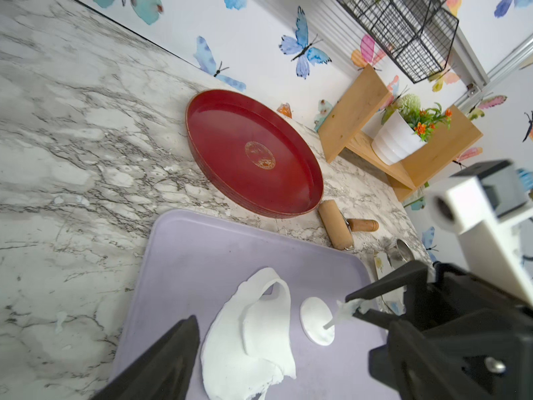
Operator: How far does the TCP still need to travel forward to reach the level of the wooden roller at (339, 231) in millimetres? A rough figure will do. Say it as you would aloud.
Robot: three hundred three millimetres
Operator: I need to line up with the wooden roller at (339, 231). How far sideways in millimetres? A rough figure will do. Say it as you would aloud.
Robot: right: ninety-two millimetres
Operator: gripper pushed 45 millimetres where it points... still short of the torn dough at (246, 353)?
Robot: yes
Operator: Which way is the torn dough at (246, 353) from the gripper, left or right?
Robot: left
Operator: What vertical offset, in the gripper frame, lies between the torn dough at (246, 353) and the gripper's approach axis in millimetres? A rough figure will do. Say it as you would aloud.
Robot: down: one hundred sixty-two millimetres
